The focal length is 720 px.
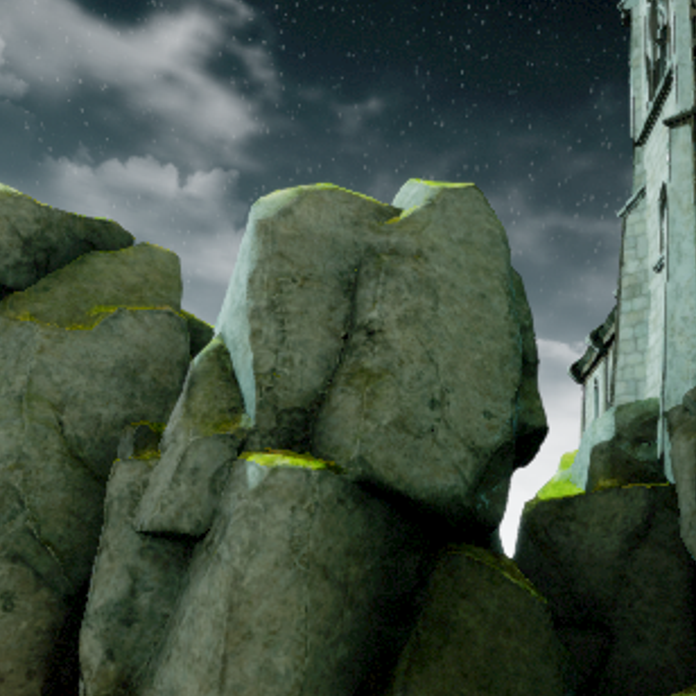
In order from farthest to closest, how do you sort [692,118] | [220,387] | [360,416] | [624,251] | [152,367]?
[624,251]
[692,118]
[152,367]
[220,387]
[360,416]

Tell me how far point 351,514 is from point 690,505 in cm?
490

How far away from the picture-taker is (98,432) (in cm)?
1110

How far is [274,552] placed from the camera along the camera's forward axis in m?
8.33

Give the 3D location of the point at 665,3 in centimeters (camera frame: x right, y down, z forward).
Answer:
(788, -863, 1633)

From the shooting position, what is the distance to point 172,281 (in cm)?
1344

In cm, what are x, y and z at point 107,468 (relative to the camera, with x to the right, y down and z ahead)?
(-317, 162, 1105)

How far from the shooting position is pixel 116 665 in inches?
366

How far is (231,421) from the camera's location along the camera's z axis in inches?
370

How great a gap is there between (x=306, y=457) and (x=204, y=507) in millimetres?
1254

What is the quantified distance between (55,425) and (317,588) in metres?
4.45

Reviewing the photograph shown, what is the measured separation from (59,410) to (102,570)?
7.85 ft

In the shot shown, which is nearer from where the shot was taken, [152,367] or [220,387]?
[220,387]

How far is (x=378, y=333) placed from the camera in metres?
9.77

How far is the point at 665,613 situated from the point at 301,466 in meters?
6.35

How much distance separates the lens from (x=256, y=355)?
9.58m

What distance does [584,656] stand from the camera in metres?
11.0

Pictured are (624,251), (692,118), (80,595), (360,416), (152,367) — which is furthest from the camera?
(624,251)

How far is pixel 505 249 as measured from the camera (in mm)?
11328

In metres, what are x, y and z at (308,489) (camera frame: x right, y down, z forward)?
(-0.36, 1.55, 8.46)

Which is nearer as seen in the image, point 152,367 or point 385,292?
point 385,292

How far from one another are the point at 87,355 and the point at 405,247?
4.76 meters

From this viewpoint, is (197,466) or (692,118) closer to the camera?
(197,466)
